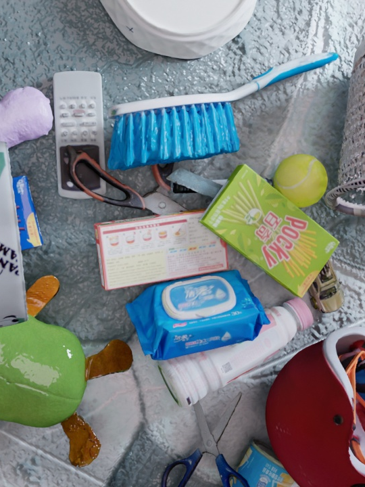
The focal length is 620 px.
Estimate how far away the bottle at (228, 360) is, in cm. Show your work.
Edges: (167, 386), (312, 315)
True size ≈ 20.0 cm
Apparent size = √((312 - 167)² + (386 - 315)²) = 161 px
Depth = focal length × true size / apparent size = 620 × 20.0 / 161 = 77.0 cm
